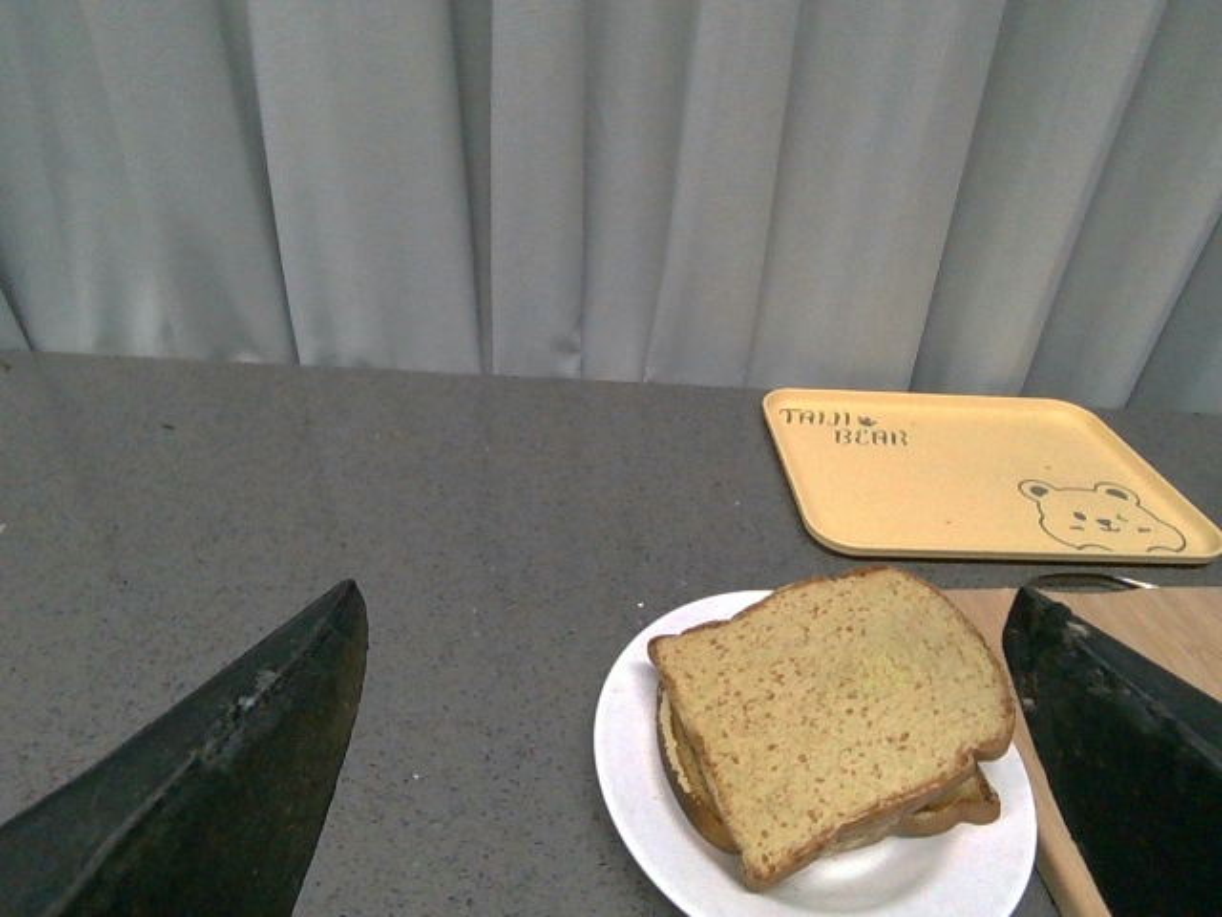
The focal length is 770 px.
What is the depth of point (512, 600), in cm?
47.0
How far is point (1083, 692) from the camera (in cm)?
8.4
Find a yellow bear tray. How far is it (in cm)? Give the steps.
Pixel: (898, 476)
Edges: (785, 470), (1168, 484)
Apparent span = √((1168 − 785)² + (484 − 470)²) = 383 px
Real span ≈ 31.7 cm
Depth = focal length × real span / apparent span = 770 × 31.7 / 383 = 63.7 cm
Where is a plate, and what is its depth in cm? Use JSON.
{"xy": [965, 870], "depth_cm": 31.7}
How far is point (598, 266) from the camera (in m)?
0.676
